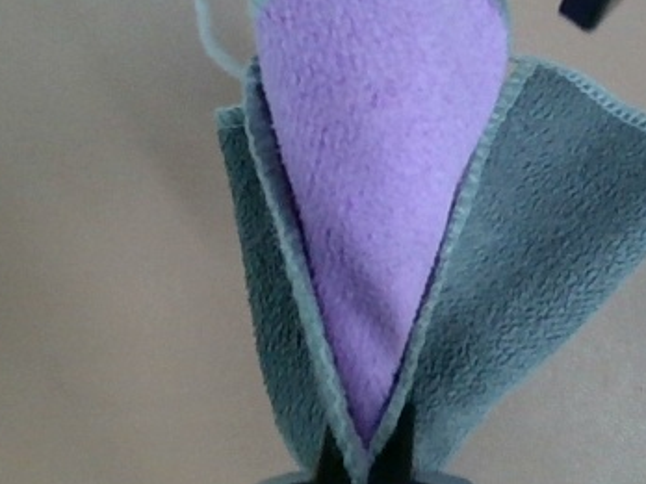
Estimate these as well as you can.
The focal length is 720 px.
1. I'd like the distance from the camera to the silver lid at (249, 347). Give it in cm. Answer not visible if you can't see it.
not visible
